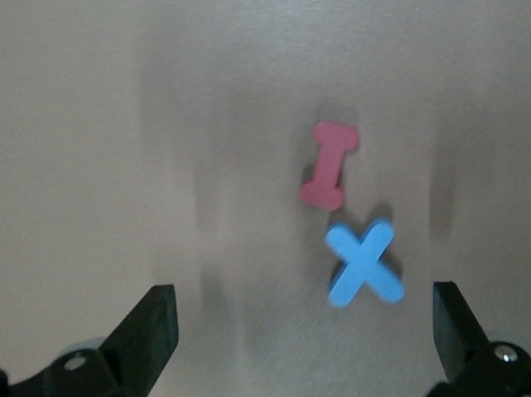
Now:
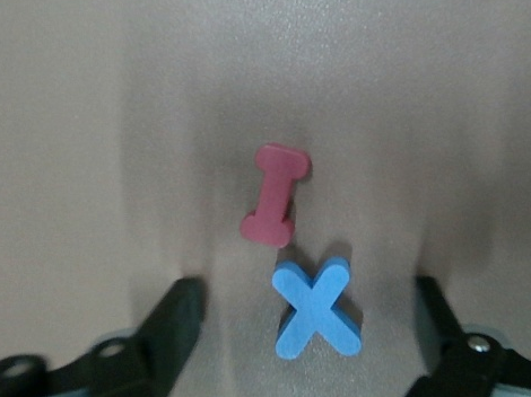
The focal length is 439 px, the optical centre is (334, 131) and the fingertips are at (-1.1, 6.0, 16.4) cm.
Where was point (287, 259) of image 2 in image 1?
[338, 221]
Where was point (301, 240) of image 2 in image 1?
[350, 204]
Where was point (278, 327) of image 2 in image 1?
[330, 280]
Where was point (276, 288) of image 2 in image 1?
[328, 246]
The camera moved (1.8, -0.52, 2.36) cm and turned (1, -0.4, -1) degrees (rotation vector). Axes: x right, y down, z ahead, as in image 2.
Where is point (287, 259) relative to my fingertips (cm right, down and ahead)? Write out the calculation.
Same point in image 1: (338, 221)
Lens distortion: small
Without the rotation = (338, 221) rotated by (-1, 0.4, 1) degrees = (339, 229)
Disparity in x = 339 - 287 = 52 px
Pixels from centre = 339 - 334 = 5 px
Depth = (focal length * move right - pixels from centre * move ahead) / disparity = (439 * 1.8 - 5 * 2.36) / 52 = (790.2 - 11.8) / 52 = 778.4 / 52 = 15.0 cm
Right of the camera = (x - centre x) * depth / focal length = (287 - 334) * 15.0 / 439 = -1.6 cm
Down from the camera = (y - centre y) * depth / focal length = (259 - 131) * 15.0 / 439 = 4.4 cm
Offset = (right, down, depth) - fingertips = (-1.6, 4.4, 15.0) - (-1.1, 6.0, 16.4) = (-0.5, -1.6, -1.4) cm
Between the fingers? maybe
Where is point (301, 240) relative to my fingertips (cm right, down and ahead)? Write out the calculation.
Same point in image 1: (350, 204)
Lens distortion: small
Without the rotation = (350, 204) rotated by (-1, 0.4, 1) degrees = (352, 212)
Disparity in x = 352 - 301 = 51 px
Pixels from centre = 352 - 334 = 18 px
Depth = (focal length * move right - pixels from centre * move ahead) / disparity = (439 * 1.8 - 18 * 2.36) / 51 = (790.2 - 42.48) / 51 = 747.72 / 51 = 14.7 cm
Right of the camera = (x - centre x) * depth / focal length = (301 - 334) * 14.7 / 439 = -1.1 cm
Down from the camera = (y - centre y) * depth / focal length = (240 - 131) * 14.7 / 439 = 3.6 cm
Offset = (right, down, depth) - fingertips = (-1.1, 3.6, 14.7) - (-1.1, 6.0, 16.4) = (0.0, -2.4, -1.7) cm
Between the fingers? no
